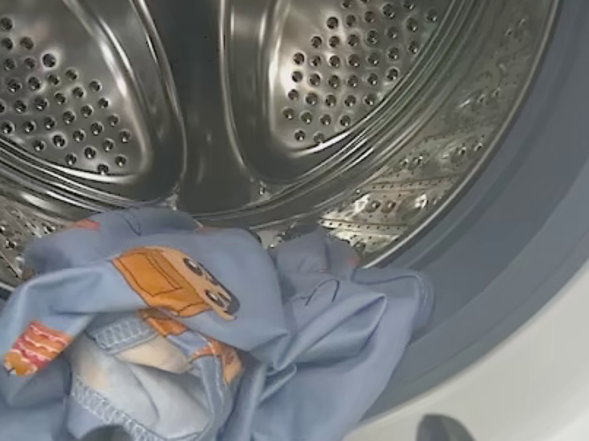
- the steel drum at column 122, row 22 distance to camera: 51.4 centimeters
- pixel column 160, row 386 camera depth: 23.1 centimeters
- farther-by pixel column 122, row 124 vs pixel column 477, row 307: 28.8 centimeters
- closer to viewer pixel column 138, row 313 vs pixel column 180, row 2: pixel column 138, row 313
